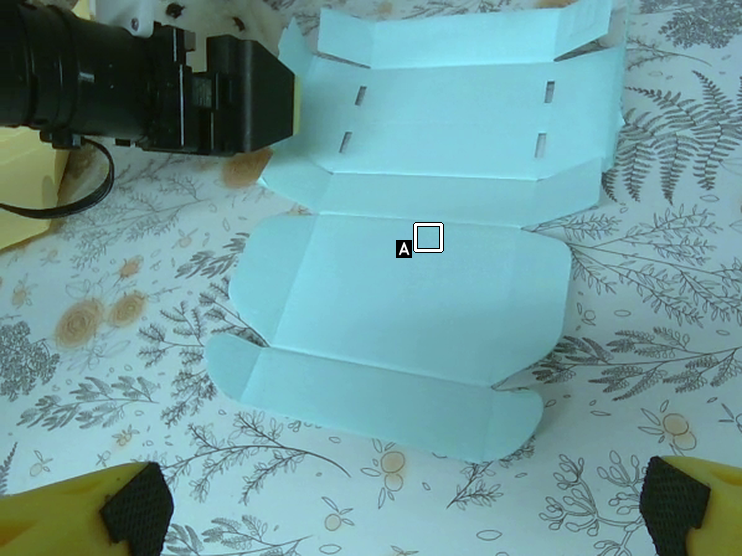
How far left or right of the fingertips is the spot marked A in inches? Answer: right: 0.7 inches
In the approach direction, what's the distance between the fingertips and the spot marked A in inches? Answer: 9.1 inches
